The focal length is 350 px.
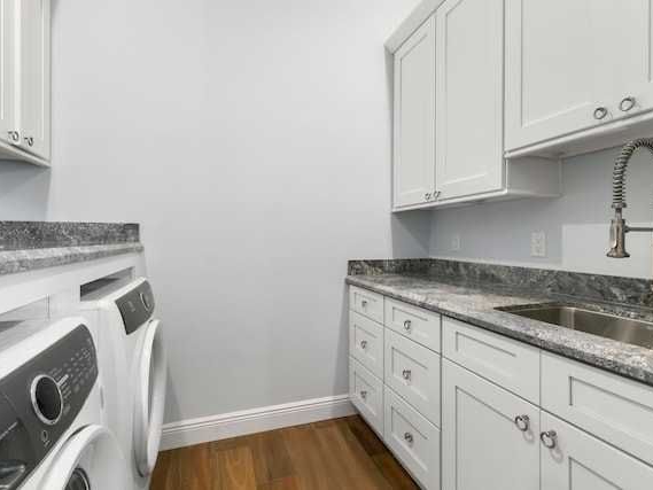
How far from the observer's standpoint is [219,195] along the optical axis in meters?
1.89

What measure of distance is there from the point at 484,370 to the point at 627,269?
2.22ft

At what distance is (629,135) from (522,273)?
2.28ft

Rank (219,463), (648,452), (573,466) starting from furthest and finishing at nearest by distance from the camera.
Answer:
(219,463)
(573,466)
(648,452)

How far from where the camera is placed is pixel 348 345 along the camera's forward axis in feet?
7.01

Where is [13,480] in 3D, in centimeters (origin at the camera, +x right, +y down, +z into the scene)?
(-34, 26, 38)

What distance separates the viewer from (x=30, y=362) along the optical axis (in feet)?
1.57

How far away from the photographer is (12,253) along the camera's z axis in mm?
626

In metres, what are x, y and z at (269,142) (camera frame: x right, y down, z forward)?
(-0.32, -0.58, 1.97)

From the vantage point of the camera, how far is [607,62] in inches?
40.1

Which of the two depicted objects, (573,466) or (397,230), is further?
(397,230)

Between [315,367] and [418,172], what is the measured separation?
4.22ft

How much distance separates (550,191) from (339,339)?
4.45 feet

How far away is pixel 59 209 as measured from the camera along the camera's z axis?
1677 mm

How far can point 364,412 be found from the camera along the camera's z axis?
6.22ft

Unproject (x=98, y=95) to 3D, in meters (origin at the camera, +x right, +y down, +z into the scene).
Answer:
(-1.13, -0.74, 1.72)

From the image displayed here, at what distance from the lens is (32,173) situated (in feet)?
5.37

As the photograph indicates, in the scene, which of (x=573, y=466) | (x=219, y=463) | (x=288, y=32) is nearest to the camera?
(x=573, y=466)

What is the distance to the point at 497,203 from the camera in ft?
5.89

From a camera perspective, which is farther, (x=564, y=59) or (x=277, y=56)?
(x=277, y=56)

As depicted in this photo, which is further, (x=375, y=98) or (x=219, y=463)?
(x=375, y=98)

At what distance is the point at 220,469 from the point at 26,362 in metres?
1.48

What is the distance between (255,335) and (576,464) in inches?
60.0
